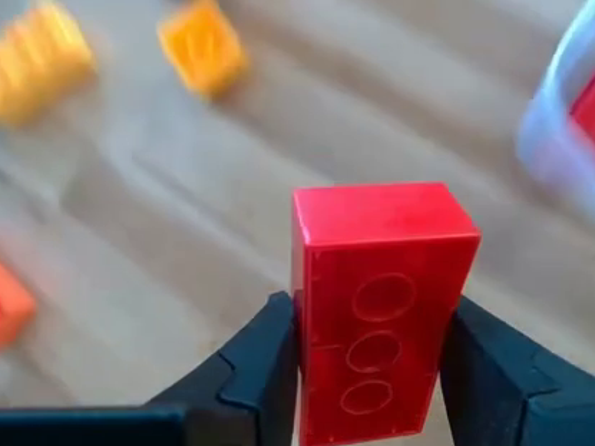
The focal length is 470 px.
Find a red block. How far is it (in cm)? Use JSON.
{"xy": [386, 240], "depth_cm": 7.8}
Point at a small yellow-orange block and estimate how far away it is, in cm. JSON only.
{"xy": [32, 62], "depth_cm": 24.4}
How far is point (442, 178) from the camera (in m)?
0.23
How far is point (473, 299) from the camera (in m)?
0.22
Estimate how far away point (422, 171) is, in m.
0.23
